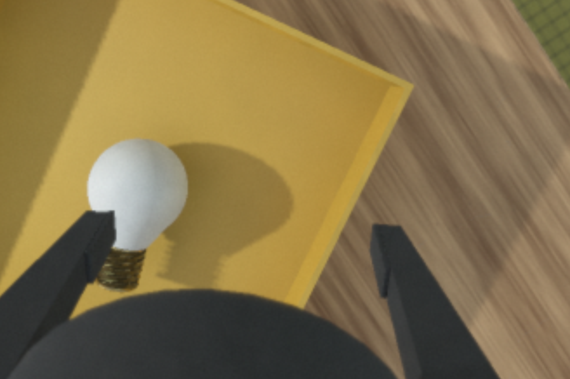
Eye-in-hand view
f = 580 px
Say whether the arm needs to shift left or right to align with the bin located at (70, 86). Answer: left
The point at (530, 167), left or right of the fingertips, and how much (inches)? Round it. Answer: right 6 in
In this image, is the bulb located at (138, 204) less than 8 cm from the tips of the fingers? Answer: no
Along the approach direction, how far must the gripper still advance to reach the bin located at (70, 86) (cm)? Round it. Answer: 18 cm
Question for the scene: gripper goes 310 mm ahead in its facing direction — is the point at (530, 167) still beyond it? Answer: no
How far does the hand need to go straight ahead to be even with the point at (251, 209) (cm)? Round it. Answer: 16 cm
